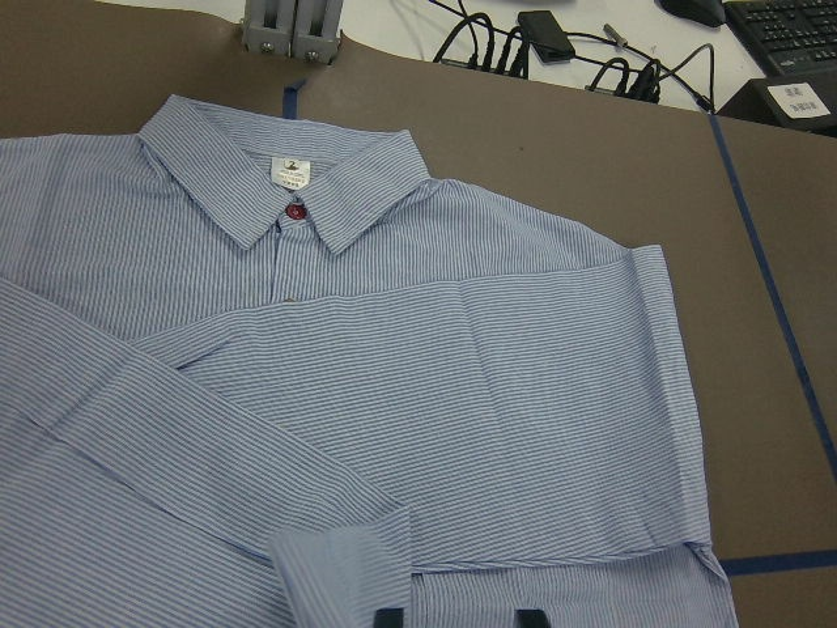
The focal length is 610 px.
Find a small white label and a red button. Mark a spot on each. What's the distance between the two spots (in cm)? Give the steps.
Small white label: pixel (288, 169), depth ≈ 41.5 cm
Red button: pixel (296, 211), depth ≈ 40.2 cm
Difference in the image plane ≈ 3.2 cm
Depth difference = 41.5 − 40.2 = 1.3 cm
Distance = √(difference in the image plane² + depth difference²) = √(3.2² + 1.3²) = 3.5 cm
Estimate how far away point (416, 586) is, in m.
0.32
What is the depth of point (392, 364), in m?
0.38
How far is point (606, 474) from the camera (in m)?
0.38
